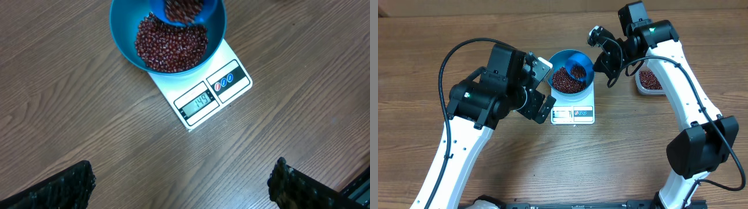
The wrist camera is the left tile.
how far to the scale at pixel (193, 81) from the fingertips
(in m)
0.261 m
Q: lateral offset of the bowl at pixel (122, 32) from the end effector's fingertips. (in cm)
left 9.9 cm
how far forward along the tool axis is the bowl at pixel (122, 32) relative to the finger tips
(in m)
0.242 m
